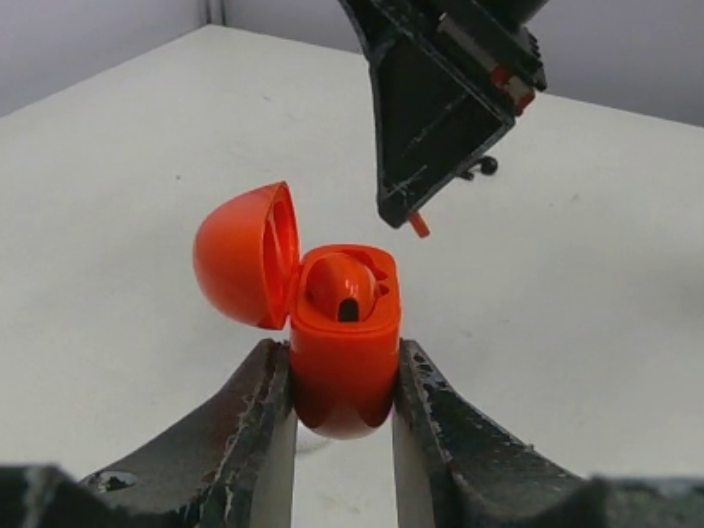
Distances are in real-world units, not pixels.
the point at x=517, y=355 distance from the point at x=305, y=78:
45.4 cm
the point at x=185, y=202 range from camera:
54.2 cm
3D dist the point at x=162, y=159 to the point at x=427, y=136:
36.5 cm
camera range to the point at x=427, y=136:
29.9 cm
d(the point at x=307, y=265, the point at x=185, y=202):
43.7 cm
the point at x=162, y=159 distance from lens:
60.0 cm
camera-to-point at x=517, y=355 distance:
40.9 cm
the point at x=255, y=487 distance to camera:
8.5 cm
